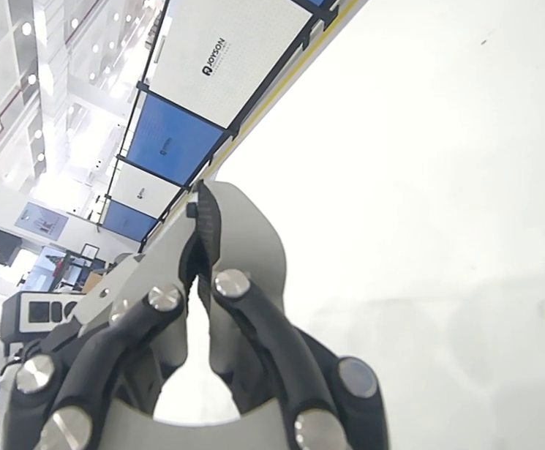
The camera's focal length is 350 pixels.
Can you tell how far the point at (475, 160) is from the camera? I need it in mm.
~217 millimeters.
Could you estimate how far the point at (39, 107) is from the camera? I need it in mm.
~6030 millimeters.
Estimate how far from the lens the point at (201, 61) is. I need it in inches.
~100.2 inches.
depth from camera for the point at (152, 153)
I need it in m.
~3.479 meters.
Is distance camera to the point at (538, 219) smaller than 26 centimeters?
Yes.
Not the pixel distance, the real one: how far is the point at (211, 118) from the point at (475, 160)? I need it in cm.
~304.9 centimeters.
